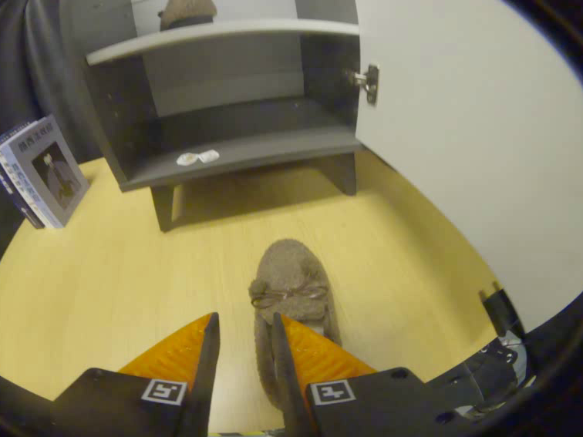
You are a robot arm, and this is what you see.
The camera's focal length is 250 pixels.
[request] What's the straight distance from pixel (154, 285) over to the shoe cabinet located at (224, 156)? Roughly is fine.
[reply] Just about 0.23 m.
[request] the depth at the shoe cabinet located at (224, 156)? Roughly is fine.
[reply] 0.32 m or so.
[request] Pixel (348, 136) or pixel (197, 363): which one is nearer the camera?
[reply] Pixel (197, 363), it seems.
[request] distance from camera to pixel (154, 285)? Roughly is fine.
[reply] It's 0.30 m away.
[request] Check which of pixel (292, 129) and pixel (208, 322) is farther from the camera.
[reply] Farther: pixel (292, 129)
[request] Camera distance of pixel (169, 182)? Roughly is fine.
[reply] Roughly 0.30 m from the viewpoint.
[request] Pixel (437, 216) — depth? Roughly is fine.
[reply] Approximately 0.41 m.
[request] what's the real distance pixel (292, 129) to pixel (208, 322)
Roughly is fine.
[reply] 0.36 m or so.
